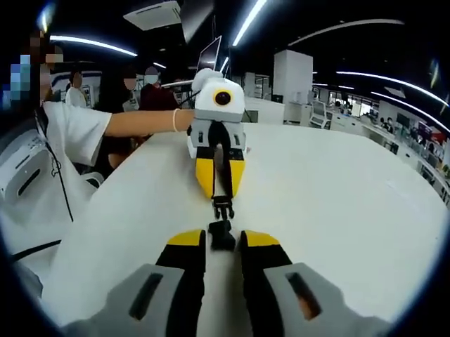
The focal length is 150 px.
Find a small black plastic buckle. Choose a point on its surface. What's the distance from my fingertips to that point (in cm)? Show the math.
Where the fingertips would meet: pixel (236, 228), depth ≈ 12.8 cm
Small black plastic buckle: pixel (222, 203), depth ≈ 15.9 cm
Ahead = object depth − fingertip depth = 15.9 − 12.8 = 3.1 cm
Right of the fingertips ≈ -1.3 cm
Down from the fingertips ≈ -1.7 cm
Distance = √(ahead² + right² + down²) = √(3.1² + (-1.3)² + (-1.7)²) = 3.8 cm
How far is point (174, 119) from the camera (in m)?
0.298
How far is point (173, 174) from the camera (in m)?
0.222
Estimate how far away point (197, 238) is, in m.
0.092
